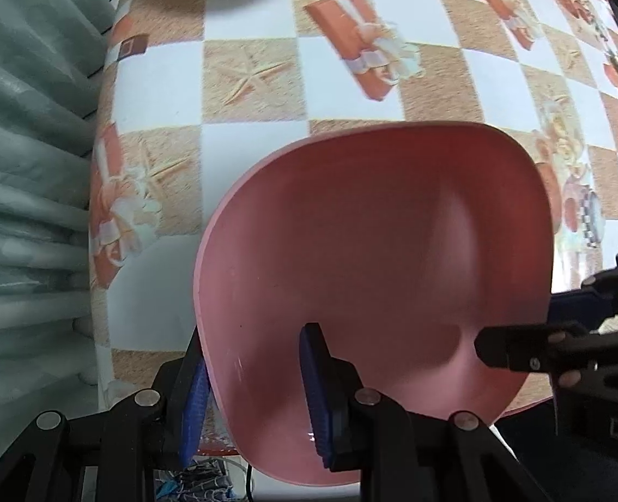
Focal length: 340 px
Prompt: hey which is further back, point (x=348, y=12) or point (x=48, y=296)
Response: point (x=48, y=296)

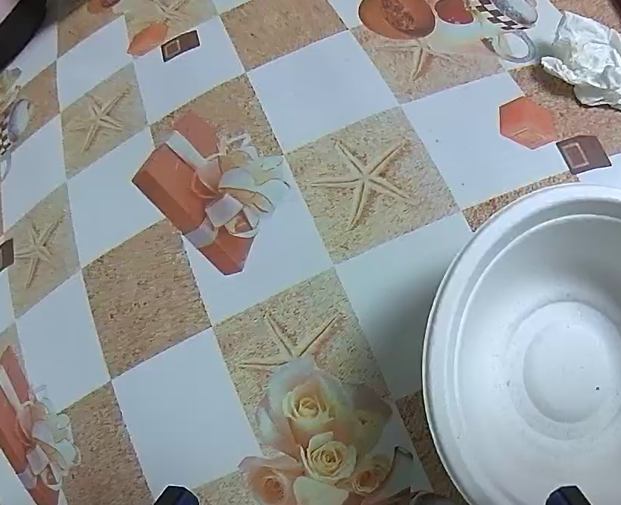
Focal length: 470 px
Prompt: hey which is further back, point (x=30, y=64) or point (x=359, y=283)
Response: point (x=30, y=64)

